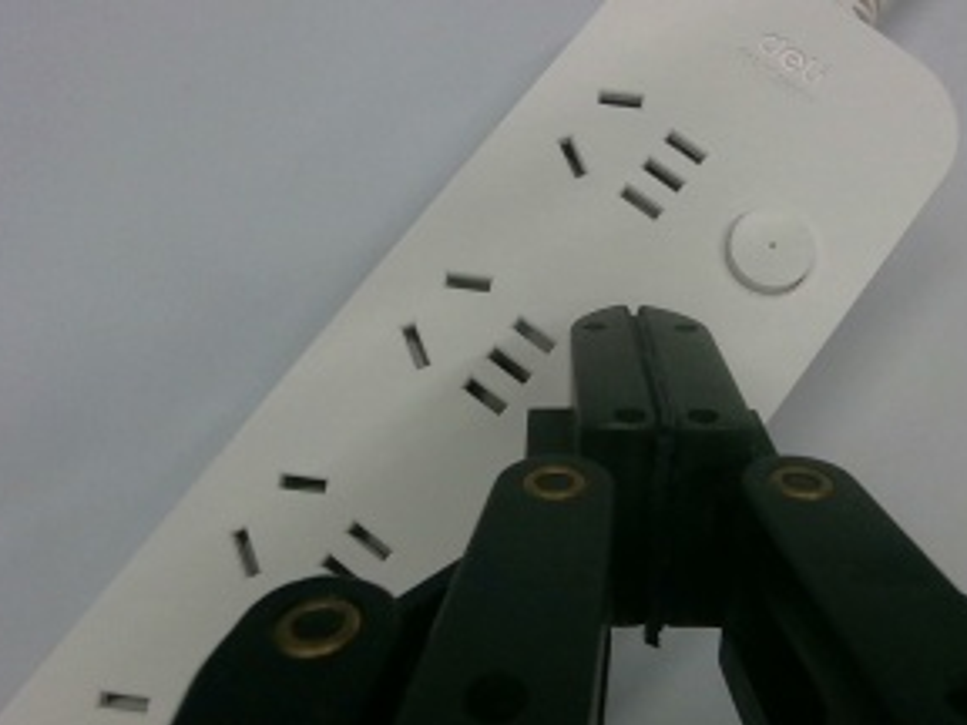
(1) Say the depth of the round switch. A rough figure will do.
Solution: 0.12 m.
(2) In this picture, how far from the camera is the power strip? A rough figure will do.
Solution: 0.12 m.
